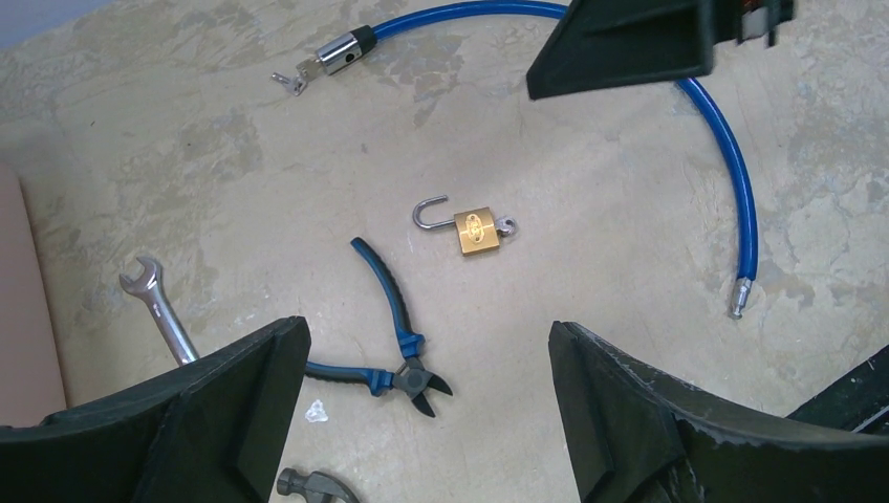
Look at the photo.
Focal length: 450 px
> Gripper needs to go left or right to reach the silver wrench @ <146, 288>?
Left
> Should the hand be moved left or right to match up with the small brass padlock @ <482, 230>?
Right
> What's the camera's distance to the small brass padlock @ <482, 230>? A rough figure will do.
37 cm
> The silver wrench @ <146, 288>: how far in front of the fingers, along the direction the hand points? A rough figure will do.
15 cm
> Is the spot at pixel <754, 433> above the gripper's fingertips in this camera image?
No
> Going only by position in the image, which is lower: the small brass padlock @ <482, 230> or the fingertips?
The fingertips
